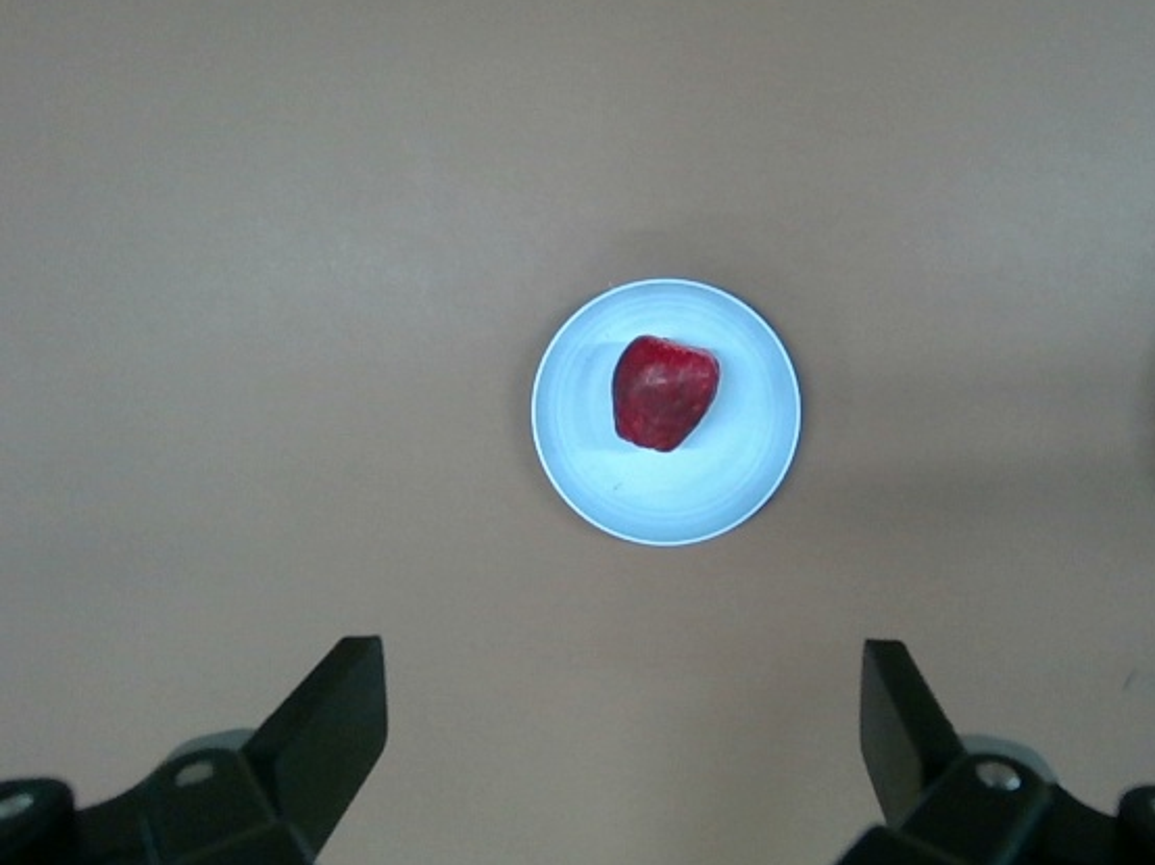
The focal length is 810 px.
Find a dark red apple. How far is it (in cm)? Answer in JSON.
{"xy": [664, 382], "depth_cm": 55.0}
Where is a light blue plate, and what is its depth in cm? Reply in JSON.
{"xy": [682, 497], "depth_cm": 62.0}
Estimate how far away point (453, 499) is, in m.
0.630
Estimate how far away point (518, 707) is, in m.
0.645
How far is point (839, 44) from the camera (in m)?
0.601
